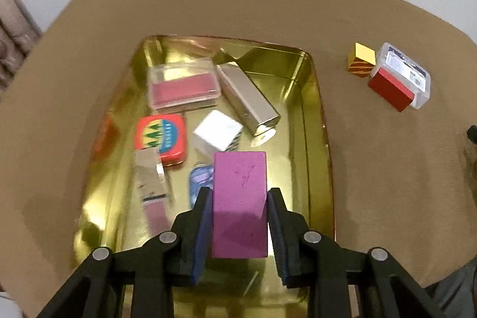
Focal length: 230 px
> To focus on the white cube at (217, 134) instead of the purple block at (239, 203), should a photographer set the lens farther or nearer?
Farther
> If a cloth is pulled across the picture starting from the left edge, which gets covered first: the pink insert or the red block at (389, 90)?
The pink insert
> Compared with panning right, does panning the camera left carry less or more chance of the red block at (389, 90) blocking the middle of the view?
Less
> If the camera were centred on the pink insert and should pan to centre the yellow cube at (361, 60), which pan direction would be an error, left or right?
Left
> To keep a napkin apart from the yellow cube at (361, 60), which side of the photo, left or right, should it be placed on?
Left
